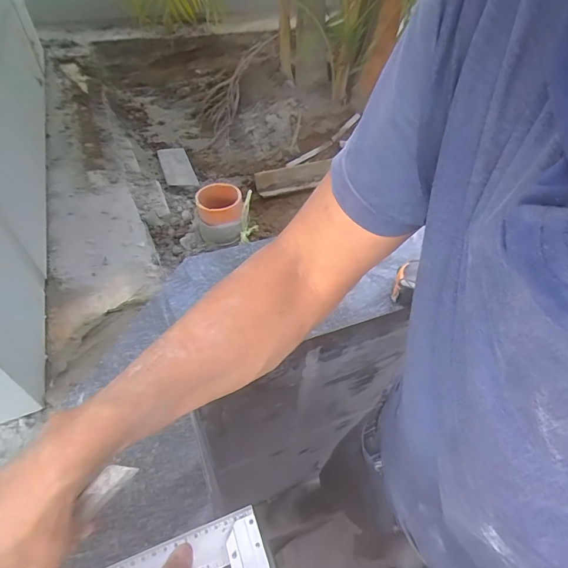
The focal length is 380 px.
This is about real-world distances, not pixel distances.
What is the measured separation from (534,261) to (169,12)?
1.798m

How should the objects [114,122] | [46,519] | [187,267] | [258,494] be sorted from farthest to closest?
1. [258,494]
2. [114,122]
3. [187,267]
4. [46,519]

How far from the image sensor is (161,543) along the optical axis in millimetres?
370

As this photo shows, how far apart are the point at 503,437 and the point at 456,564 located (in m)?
0.197

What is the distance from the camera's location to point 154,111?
1238 mm

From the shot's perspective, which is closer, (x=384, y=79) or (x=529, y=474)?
(x=529, y=474)

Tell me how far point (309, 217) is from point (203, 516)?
32.0 centimetres

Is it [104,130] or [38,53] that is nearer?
[104,130]

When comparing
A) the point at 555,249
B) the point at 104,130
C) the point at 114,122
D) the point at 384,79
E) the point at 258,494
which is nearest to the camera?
the point at 555,249

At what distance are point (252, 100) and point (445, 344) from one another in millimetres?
1093

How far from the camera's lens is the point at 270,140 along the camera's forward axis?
3.360 feet

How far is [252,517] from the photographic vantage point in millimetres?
381

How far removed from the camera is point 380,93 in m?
0.223

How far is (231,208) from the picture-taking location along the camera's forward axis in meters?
0.679

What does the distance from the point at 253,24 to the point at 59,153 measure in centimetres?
113.3

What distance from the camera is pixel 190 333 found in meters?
0.288

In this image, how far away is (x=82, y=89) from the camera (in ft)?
3.705

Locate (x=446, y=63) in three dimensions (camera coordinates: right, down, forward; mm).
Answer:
(76, -103, 177)

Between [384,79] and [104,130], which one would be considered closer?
[384,79]

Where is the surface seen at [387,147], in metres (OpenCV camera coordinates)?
(0.060, -0.079, 0.218)

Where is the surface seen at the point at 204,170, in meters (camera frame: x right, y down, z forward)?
(-0.213, -0.304, 1.011)

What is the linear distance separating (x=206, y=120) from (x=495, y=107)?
115.5 centimetres

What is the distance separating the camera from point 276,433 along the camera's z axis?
805mm
